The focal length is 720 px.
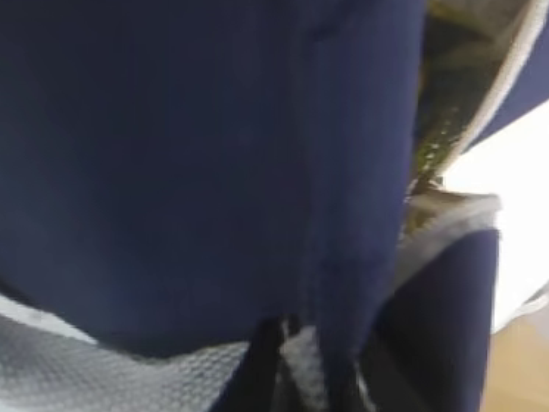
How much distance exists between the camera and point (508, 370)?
4.899ft

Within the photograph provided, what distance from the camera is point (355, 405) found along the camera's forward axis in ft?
0.296

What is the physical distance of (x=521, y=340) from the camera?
1.486 meters

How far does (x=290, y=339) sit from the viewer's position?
107 millimetres

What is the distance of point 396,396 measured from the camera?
9.2 cm

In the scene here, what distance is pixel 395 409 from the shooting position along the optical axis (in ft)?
0.290

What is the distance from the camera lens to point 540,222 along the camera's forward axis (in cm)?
44.8

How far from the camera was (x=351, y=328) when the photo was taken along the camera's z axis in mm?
105

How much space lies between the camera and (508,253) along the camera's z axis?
1.416ft
